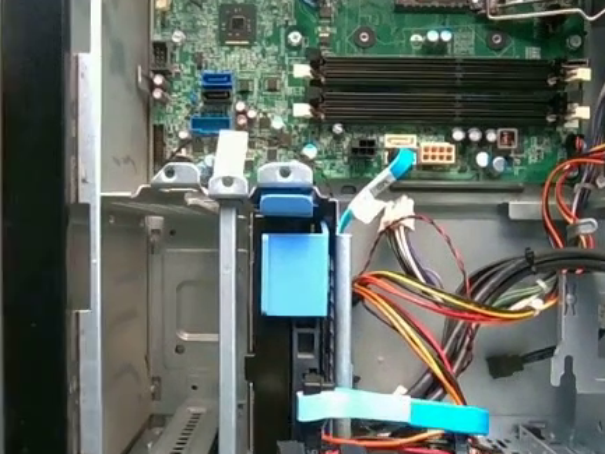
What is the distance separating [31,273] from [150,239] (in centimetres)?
16.9

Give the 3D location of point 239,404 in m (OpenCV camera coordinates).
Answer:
(-0.021, 0.059, 0.179)

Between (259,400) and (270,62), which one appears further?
(270,62)

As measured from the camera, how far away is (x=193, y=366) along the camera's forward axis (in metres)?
0.326

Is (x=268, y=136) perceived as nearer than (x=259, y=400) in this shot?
No

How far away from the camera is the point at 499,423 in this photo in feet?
1.084

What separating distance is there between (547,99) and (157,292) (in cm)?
24.9

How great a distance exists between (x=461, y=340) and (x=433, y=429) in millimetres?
109

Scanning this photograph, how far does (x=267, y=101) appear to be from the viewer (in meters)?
0.316

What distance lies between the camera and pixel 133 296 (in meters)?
0.293

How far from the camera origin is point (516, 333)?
332 mm

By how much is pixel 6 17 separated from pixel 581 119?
10.99 inches

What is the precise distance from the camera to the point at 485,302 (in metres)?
0.281

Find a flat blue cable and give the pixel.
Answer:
(393, 408)

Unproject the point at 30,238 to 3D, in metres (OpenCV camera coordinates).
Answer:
(-0.078, 0.003, 0.156)

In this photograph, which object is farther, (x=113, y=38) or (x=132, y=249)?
(x=132, y=249)

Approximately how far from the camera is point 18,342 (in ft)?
0.508

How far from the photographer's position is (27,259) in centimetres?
15.6
